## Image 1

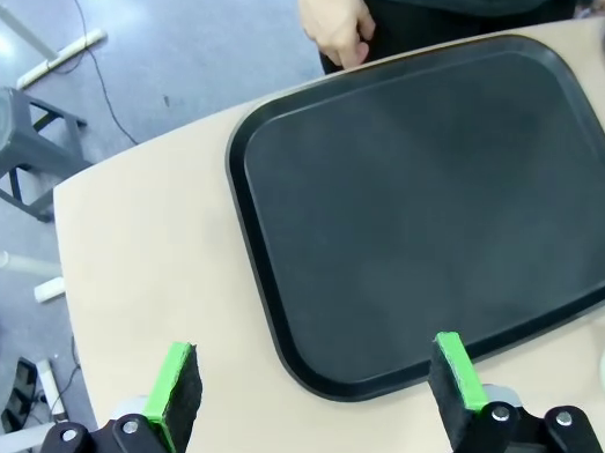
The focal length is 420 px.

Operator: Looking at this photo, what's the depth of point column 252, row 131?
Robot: 36 cm
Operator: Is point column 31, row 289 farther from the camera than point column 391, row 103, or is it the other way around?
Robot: point column 31, row 289
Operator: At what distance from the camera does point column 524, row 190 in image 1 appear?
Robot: 32 cm
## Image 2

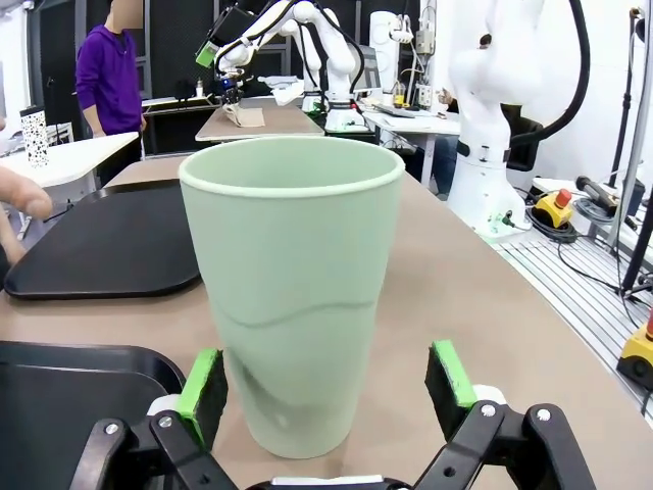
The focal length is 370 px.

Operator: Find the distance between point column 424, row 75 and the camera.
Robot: 437 cm
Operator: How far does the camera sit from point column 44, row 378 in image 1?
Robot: 121 cm
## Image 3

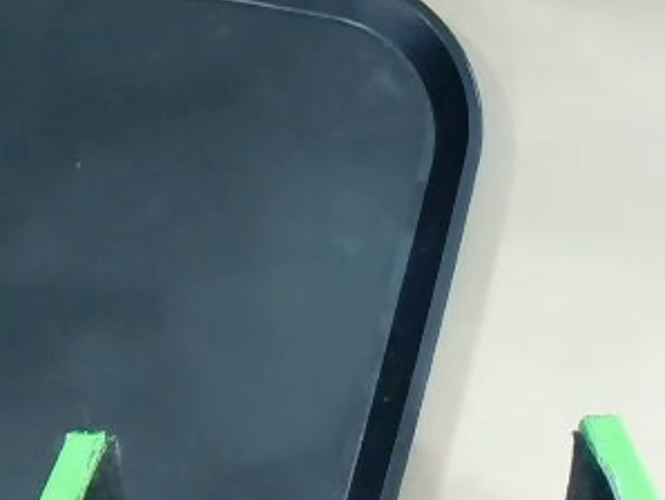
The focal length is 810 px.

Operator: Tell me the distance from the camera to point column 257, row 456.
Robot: 23 cm
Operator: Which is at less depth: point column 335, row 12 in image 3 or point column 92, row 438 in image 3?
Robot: point column 92, row 438 in image 3
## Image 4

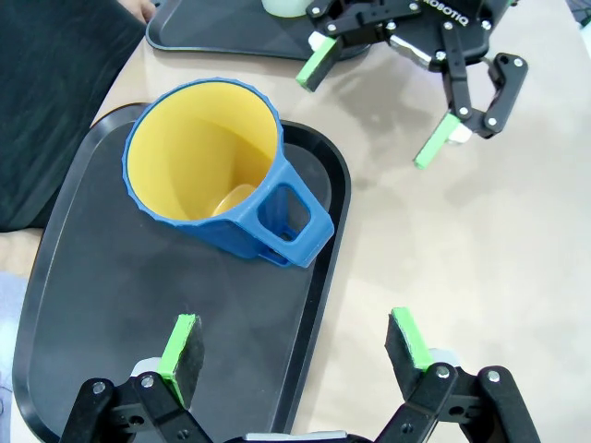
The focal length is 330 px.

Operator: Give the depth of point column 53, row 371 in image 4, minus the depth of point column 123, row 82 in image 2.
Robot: -144 cm
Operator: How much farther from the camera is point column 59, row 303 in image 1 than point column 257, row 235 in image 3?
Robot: 104 cm
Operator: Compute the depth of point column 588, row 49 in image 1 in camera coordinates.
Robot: 35 cm
